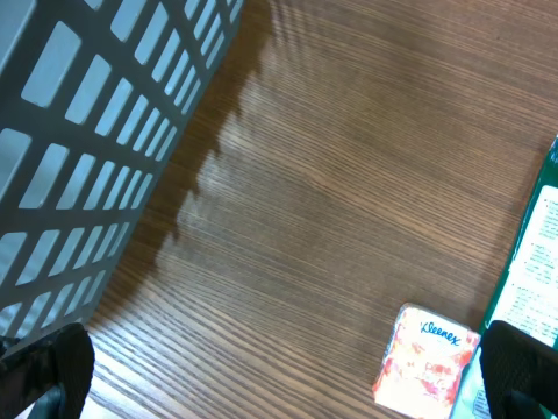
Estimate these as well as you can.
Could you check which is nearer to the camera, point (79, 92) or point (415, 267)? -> point (79, 92)
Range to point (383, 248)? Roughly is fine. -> roughly 30 cm
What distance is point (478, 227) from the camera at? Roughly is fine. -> roughly 29 cm
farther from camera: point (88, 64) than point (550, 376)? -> yep
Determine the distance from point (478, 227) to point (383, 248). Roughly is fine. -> roughly 8 cm
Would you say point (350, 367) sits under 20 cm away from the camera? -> nope
